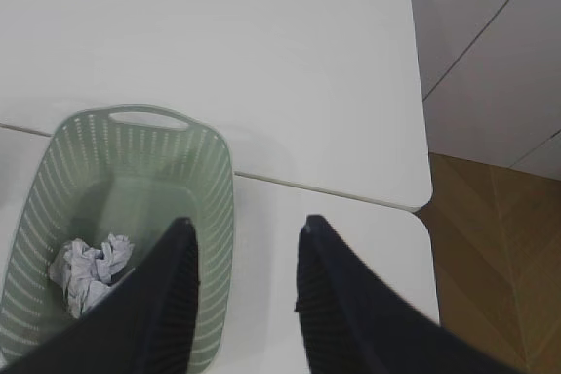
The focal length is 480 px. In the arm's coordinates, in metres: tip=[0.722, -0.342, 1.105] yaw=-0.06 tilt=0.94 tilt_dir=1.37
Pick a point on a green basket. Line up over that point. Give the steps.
Green basket: pixel (215, 197)
Where the gripper would land: (163, 346)
Error right in the image ≈ 0.036 m
Error up in the image ≈ 0.120 m
Image right, in the arm's axes = (cos(yaw), sin(yaw)) = (cos(-0.06), sin(-0.06)) = (0.998, -0.060)
Image up, in the arm's axes = (-sin(yaw), cos(yaw)) = (0.060, 0.998)
Move = error right * image right + error up * image up = 0.036 * (0.998, -0.060) + 0.120 * (0.060, 0.998) = (0.043, 0.118) m
Goal = tip + move = (0.722, -0.342) + (0.043, 0.118) = (0.765, -0.224) m
Length of the move = sqrt(0.043^2 + 0.118^2) = 0.126 m
Lined up before moving (within 0.02 m)? 0.126 >= 0.02, so no
